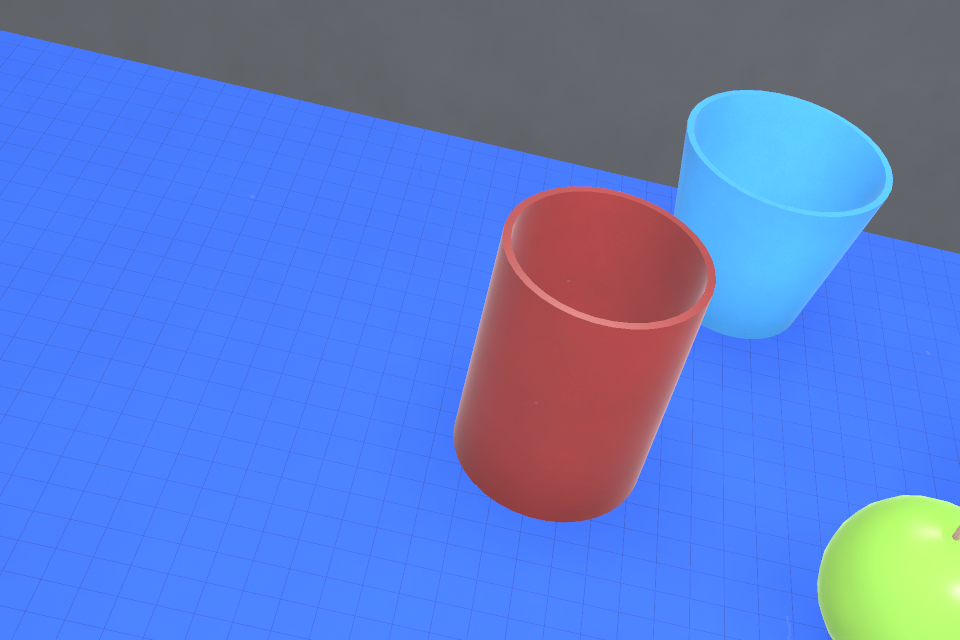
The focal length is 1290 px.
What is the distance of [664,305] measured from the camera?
482 mm

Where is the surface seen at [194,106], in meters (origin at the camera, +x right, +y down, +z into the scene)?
(-0.140, -0.105, 0.634)

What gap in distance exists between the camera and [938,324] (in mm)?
615

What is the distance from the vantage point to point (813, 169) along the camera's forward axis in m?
0.59

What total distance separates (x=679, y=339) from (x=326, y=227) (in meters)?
0.21

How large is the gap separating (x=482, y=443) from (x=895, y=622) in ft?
0.51

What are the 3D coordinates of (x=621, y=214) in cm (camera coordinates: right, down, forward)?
(5.2, -3.9, 47.5)

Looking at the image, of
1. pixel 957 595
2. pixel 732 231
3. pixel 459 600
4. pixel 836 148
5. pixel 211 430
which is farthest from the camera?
pixel 836 148

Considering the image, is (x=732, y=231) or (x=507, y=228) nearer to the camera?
(x=507, y=228)

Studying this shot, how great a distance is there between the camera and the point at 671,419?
53.4cm

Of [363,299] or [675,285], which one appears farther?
[363,299]

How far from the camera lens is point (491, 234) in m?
0.60

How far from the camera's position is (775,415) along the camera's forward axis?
0.55m

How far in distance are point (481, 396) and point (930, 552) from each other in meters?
0.16

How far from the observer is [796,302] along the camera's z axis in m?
0.57

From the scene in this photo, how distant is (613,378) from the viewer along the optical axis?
1.418ft

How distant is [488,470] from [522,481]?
0.01 metres
